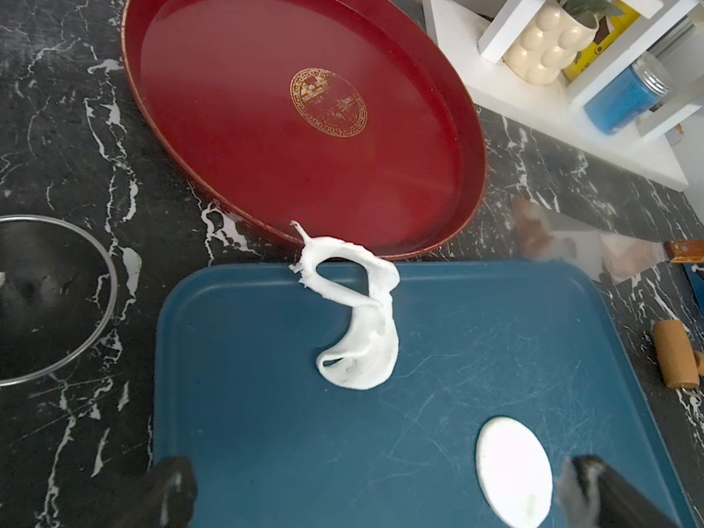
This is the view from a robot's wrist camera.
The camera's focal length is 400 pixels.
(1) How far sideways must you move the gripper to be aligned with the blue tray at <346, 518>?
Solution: 0.020 m to the left.
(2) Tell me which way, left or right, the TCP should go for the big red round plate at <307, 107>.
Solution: Left.
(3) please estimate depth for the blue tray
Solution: Around 0.213 m.
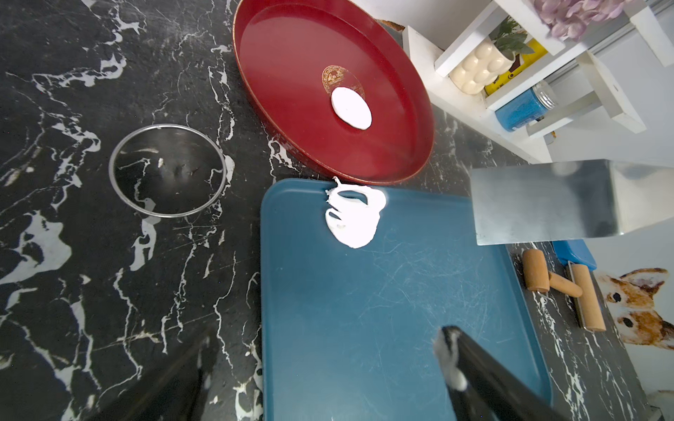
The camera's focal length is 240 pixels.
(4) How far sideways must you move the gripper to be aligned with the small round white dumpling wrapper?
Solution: 0.027 m to the right.
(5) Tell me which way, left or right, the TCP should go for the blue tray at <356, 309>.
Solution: Right.
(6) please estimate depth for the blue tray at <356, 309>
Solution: Around 0.234 m.
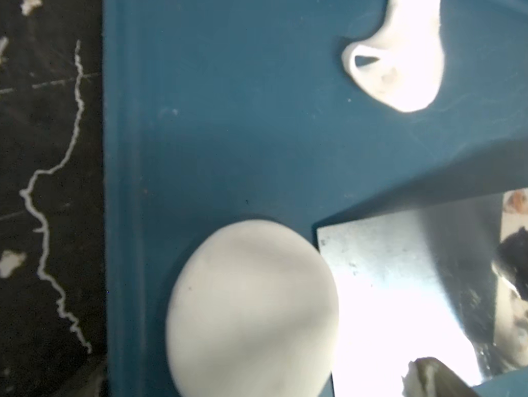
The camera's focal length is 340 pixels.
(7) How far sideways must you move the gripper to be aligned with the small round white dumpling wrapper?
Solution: 0.005 m to the left.
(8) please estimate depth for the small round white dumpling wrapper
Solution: Around 0.108 m.
